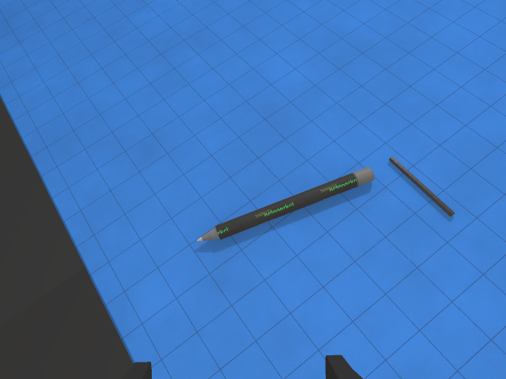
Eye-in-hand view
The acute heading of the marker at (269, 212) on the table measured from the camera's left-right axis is 19°.
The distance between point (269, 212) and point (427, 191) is 115 millimeters.
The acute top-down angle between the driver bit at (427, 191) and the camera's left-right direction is 57°.
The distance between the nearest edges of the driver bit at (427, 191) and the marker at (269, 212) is 19 millimeters.
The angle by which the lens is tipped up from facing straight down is 30°.
